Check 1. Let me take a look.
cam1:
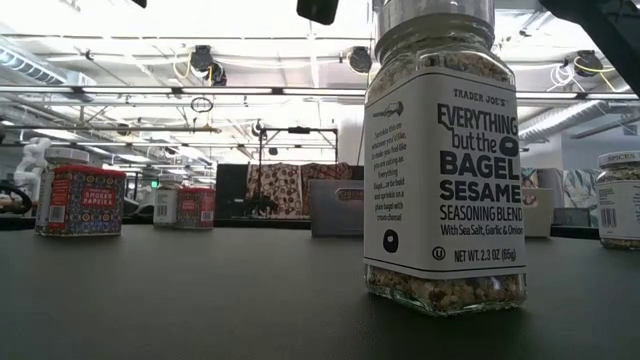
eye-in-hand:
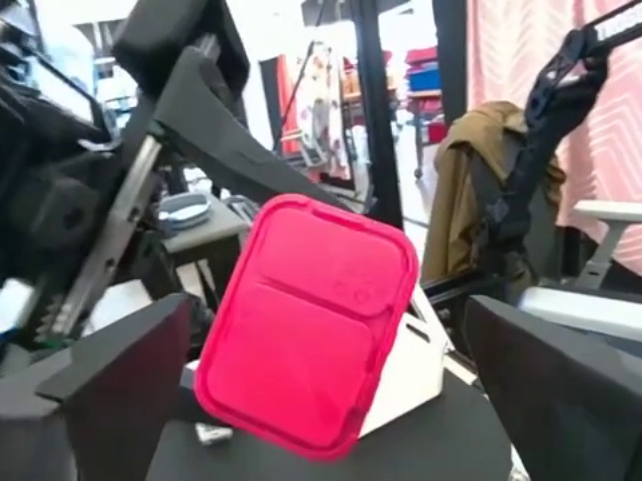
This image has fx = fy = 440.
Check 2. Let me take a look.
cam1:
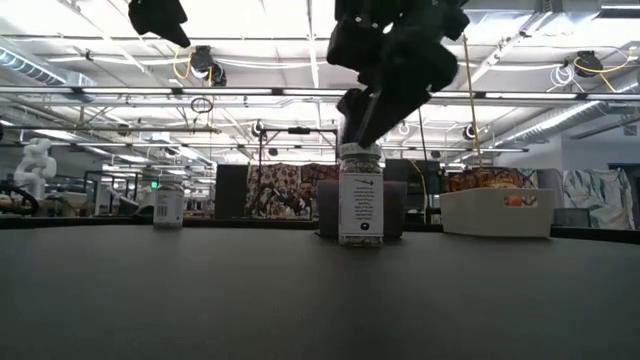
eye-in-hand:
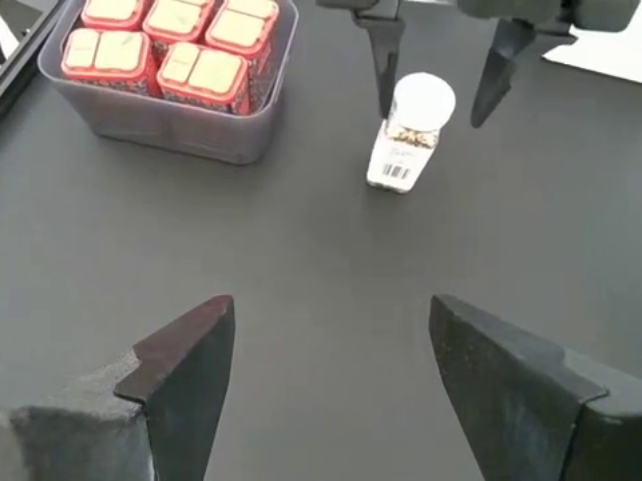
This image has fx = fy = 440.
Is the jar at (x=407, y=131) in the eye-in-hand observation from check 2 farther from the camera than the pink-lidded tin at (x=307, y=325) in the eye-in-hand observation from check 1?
yes
